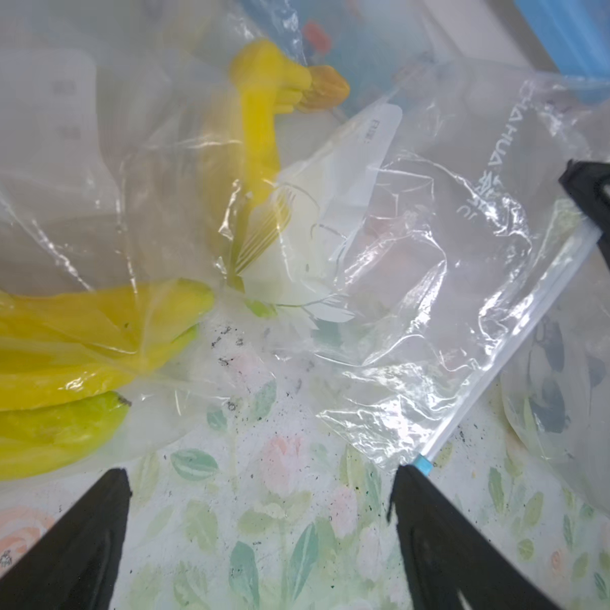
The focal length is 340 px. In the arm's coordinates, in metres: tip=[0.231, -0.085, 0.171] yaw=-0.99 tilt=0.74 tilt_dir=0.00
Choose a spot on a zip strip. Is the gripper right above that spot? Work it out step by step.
Zip strip: at (516, 342)
Spot straight below the gripper: (163, 402)
Offset right in the picture ~ 0.175 m
Offset up in the picture ~ 0.037 m
Picture right, in the arm's axes = (cos(yaw), sin(yaw)) = (cos(-0.99), sin(-0.99)) = (0.549, -0.836)
Picture up, in the arm's axes = (-sin(yaw), cos(yaw)) = (0.836, 0.549)
Move = offset right * picture right + offset up * picture up = 0.175 * (0.549, -0.836) + 0.037 * (0.836, 0.549) = (0.127, -0.126) m
Goal = tip + move = (0.231, -0.085) + (0.127, -0.126) = (0.358, -0.211) m
Distance to move = sqrt(0.127**2 + (-0.126)**2) = 0.179 m
Lined up (within 0.02 m)? 0.179 >= 0.02, so no
